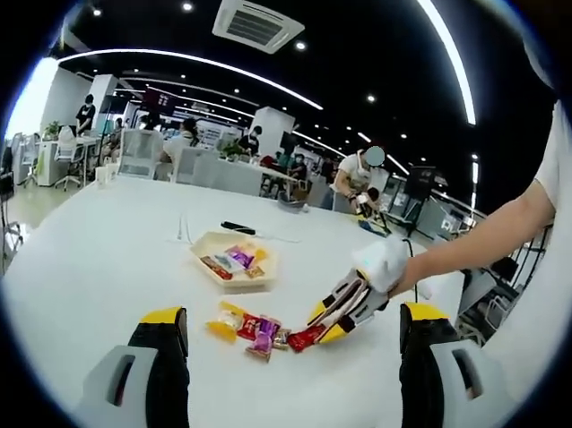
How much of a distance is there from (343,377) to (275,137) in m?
5.669

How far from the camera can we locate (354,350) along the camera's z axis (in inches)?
10.50

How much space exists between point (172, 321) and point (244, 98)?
5877 millimetres

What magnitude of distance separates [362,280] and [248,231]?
0.430 m

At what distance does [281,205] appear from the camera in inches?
42.60

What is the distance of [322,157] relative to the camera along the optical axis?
5309 mm

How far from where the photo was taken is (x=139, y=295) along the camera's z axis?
0.754 ft

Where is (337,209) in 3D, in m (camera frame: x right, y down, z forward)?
(0.457, -0.037, 1.644)

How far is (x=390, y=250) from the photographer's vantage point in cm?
22.9

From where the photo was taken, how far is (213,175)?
107.3 cm

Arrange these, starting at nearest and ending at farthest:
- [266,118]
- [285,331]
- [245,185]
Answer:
[285,331], [245,185], [266,118]

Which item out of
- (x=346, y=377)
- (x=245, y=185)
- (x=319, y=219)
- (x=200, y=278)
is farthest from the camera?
(x=245, y=185)

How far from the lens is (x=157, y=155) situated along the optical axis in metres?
1.609

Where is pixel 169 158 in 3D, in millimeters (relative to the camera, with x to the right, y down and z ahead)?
(-1334, -650, 1820)

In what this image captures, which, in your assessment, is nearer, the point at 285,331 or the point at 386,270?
the point at 386,270

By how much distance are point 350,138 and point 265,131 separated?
249.2 cm

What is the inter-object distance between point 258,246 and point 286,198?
2.099 ft

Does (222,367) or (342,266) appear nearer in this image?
(222,367)

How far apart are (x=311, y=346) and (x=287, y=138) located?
13.689 feet

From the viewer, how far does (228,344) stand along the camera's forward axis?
0.224m

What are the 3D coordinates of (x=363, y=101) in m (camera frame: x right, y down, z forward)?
(1.627, -2.410, 3.281)

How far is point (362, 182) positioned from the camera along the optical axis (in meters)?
1.494
